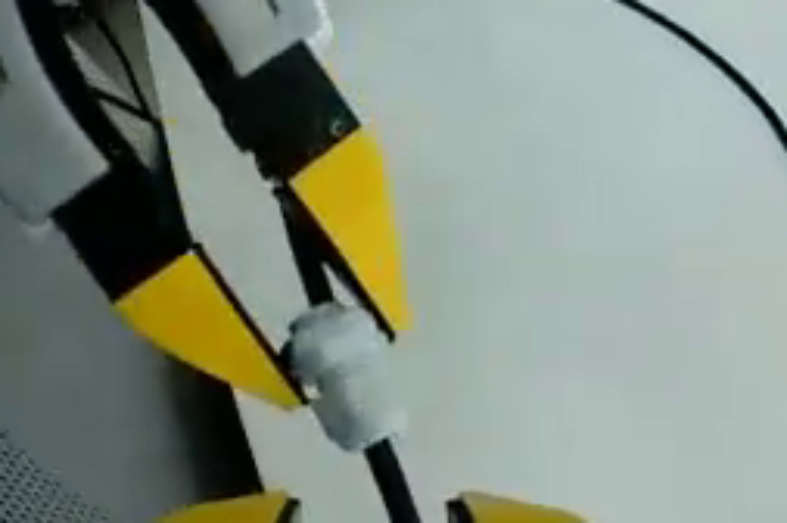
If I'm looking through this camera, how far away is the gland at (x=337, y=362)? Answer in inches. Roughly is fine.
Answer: 5 inches
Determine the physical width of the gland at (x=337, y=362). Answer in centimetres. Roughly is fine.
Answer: 2 centimetres
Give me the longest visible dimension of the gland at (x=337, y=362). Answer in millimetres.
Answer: 32 millimetres
